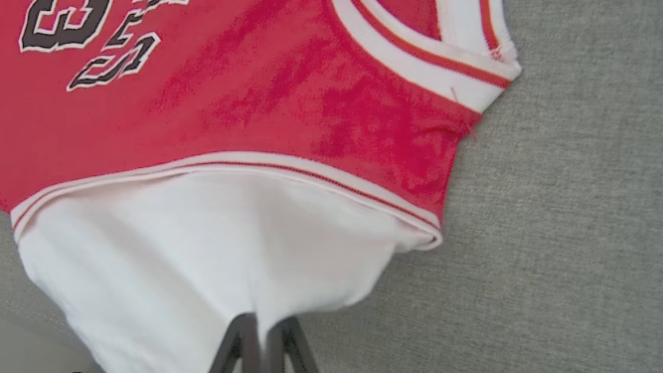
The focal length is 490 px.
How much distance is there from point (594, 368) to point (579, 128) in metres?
0.09

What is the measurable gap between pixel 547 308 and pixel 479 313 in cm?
2.4

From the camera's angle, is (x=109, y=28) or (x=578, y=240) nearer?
(x=578, y=240)

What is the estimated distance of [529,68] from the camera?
225 mm

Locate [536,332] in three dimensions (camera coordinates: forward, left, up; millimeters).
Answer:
(191, -77, -56)

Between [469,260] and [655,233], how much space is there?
6.2 cm

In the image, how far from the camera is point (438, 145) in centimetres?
22.0

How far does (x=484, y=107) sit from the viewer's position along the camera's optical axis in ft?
0.72

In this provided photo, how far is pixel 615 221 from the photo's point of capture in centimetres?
19.3

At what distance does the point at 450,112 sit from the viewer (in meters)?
0.22

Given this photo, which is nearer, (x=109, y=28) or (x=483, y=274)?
(x=483, y=274)

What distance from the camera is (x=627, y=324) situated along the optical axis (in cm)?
18.1

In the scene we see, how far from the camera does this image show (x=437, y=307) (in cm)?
20.6

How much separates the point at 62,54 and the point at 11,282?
14.6 centimetres

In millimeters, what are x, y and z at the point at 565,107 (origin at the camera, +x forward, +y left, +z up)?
(214, -90, 29)

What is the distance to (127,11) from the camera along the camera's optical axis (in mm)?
289

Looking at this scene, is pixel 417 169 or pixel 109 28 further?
pixel 109 28
